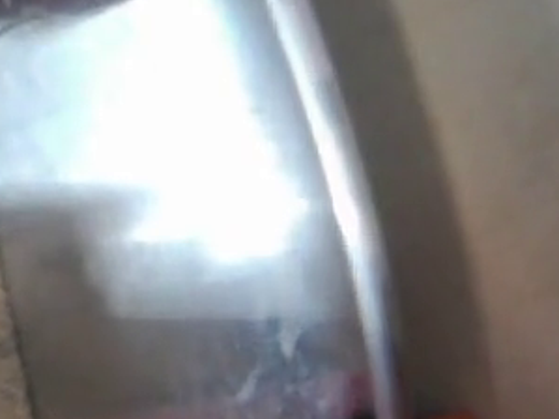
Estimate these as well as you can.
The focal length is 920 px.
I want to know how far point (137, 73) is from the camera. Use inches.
5.1 in
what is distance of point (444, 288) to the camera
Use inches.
4.4 in
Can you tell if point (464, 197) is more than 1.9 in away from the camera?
yes
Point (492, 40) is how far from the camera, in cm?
9.7 cm
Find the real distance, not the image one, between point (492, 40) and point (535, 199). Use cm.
1.8 cm
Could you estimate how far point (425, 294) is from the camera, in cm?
11.3 cm
